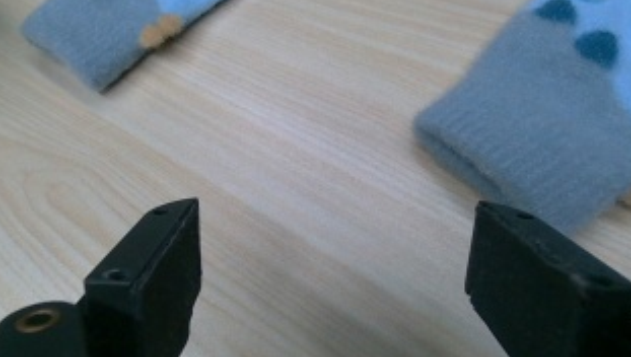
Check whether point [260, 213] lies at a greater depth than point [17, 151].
No.
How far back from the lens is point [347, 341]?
~125 mm.
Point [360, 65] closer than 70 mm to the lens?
No.
